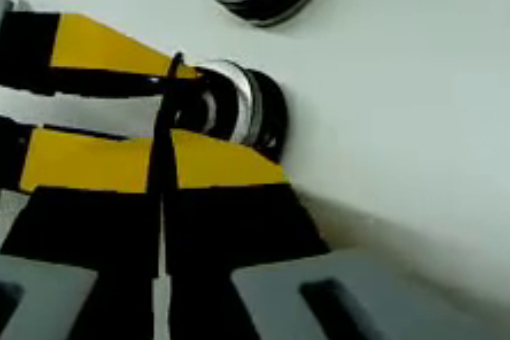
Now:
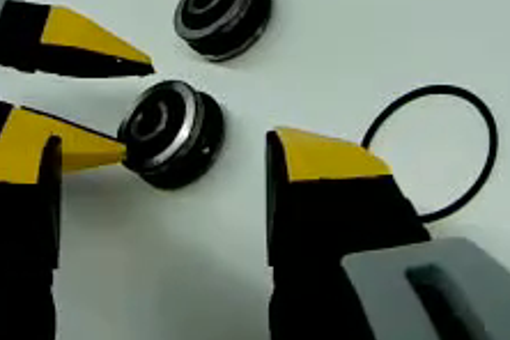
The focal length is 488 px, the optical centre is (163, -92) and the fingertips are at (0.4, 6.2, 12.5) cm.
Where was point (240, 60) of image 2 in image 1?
[297, 21]
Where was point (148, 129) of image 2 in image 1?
[195, 127]
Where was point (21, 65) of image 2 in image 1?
[36, 88]
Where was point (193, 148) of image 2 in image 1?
[257, 143]
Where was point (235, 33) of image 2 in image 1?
out of view
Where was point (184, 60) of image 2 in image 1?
[227, 30]
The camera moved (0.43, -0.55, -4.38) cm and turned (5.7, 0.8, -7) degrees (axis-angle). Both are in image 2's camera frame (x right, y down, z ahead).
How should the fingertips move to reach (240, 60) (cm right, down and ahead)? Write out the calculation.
Same point in image 1: (297, 21)
Lens distortion: small
Corrected for the turn = (297, 21) rotated by (-5.7, -0.8, 7) degrees = (276, 89)
Parallax in x = 276 - 240 = 36 px
Pixels from centre = 276 - 163 = 113 px
Depth = (focal length · move right - pixels from centre · move ahead) / parallax = (488 · 0.43 - 113 · (-4.38)) / 36 = (209.84 - (-494.94)) / 36 = 704.78 / 36 = 19.6 cm
Right of the camera ≈ 3.2 cm
Down from the camera ≈ 6.4 cm
Offset = (right, down, depth) - fingertips = (3.2, 6.4, 19.6) - (0.4, 6.2, 12.5) = (2.8, 0.2, 7.1) cm
Would the fingertips close on that exact spot? no
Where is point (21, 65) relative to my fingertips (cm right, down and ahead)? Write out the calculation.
Same point in image 1: (36, 88)
Lens distortion: too large to triangulate
Depth by eye ≈ 19.6 cm
Right of the camera ≈ -6.1 cm
Down from the camera ≈ 6.8 cm
Offset = (right, down, depth) - fingertips = (-6.1, 6.8, 19.6) - (0.4, 6.2, 12.5) = (-6.5, 0.6, 7.1) cm
Would the fingertips close on that exact spot? no
